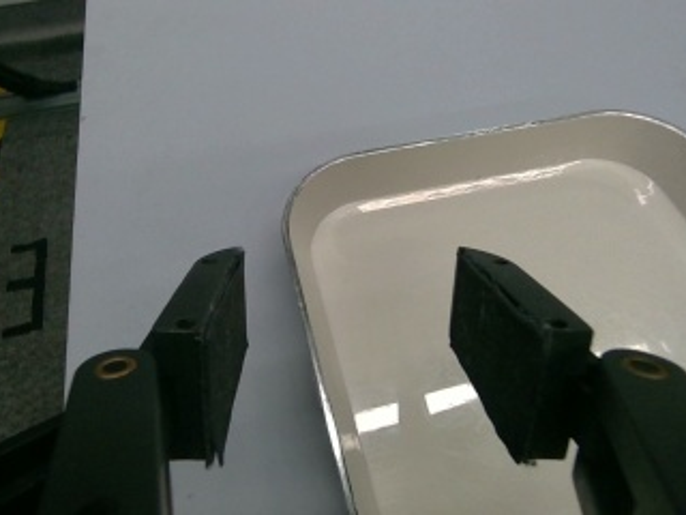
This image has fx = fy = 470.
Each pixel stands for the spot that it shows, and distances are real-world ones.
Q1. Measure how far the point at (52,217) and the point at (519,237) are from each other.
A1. 39.6 inches

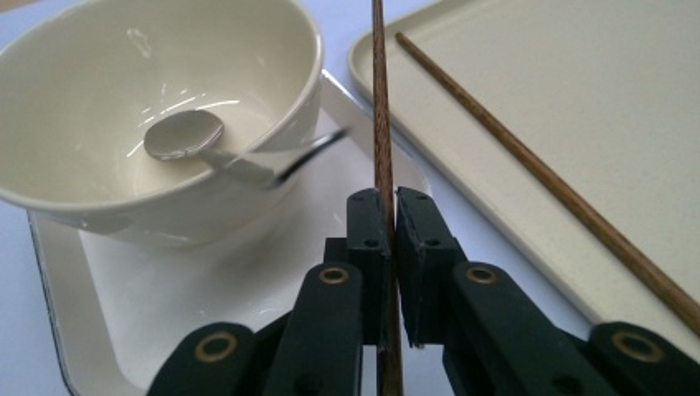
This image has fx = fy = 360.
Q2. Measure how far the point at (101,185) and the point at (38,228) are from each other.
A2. 1.2 inches

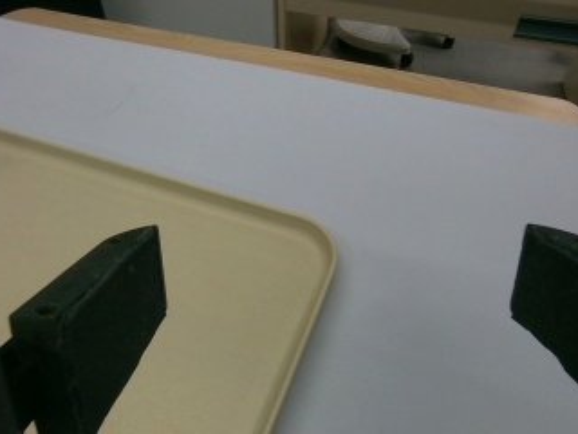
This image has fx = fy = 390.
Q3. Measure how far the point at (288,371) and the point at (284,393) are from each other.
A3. 0.4 inches

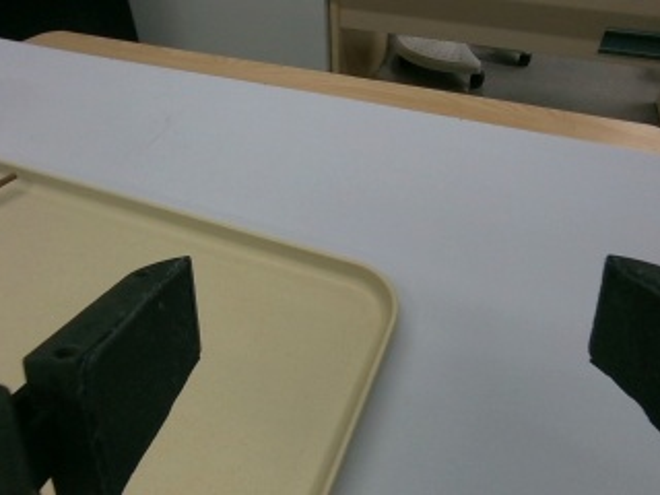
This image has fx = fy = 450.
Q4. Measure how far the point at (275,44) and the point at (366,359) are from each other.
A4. 58.9 inches

